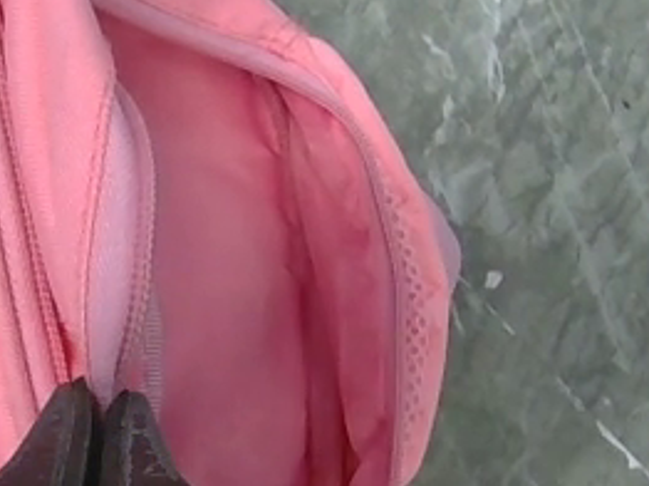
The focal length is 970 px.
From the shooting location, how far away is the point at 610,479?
1.233ft

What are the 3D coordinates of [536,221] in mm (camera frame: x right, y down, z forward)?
(76, -7, 379)

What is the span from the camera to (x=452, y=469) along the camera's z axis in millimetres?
363

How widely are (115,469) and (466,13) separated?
1.009 ft

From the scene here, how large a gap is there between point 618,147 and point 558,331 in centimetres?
7.3

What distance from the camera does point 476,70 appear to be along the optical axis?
38.0 centimetres

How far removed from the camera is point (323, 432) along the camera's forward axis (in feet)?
0.892

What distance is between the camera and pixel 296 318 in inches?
10.99

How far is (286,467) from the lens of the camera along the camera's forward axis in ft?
0.876

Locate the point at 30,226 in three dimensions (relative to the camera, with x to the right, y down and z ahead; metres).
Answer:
(-0.050, -0.003, 0.160)

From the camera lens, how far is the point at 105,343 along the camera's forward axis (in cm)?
14.8

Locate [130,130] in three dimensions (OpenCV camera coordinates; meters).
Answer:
(-0.032, -0.019, 0.158)

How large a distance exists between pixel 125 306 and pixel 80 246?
0.012m

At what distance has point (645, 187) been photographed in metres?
0.390

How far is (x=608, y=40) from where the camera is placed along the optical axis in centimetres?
39.2
